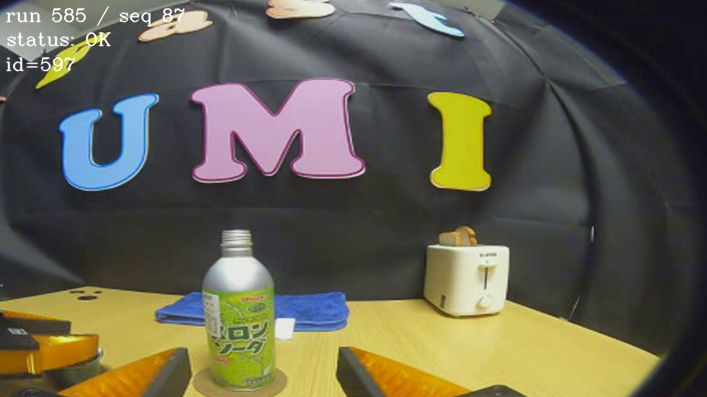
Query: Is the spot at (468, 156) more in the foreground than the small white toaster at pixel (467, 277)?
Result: no
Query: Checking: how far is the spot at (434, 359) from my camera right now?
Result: 30.5 centimetres, roughly.
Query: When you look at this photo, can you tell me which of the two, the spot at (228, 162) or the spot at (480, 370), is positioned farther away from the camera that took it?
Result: That would be the spot at (228, 162).
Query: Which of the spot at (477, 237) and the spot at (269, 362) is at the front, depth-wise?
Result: It looks like the spot at (269, 362) is nearer.
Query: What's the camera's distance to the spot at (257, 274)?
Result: It's roughly 22.2 centimetres from the lens.
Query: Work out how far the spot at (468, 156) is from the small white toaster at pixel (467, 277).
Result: About 31.5 centimetres.
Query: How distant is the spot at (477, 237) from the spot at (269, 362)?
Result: About 54.8 centimetres apart.
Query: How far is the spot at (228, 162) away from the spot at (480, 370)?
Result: Just about 60.8 centimetres.
